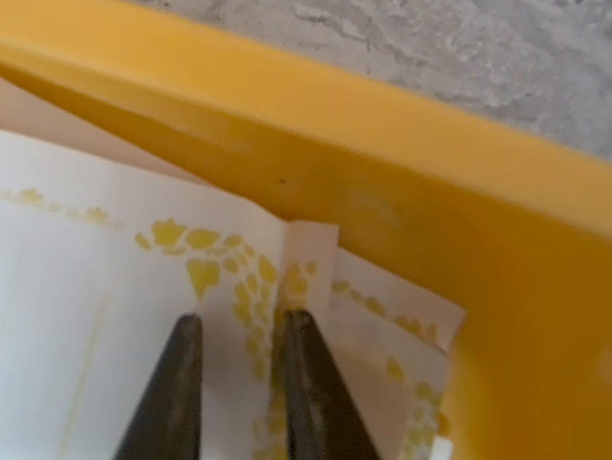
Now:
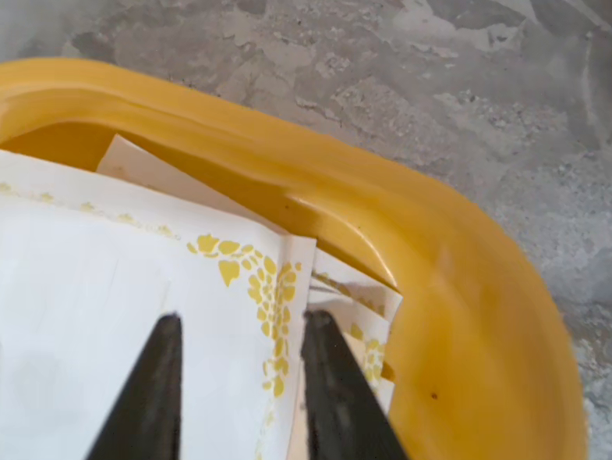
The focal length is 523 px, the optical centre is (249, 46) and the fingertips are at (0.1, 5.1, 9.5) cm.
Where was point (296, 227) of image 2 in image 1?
[303, 211]
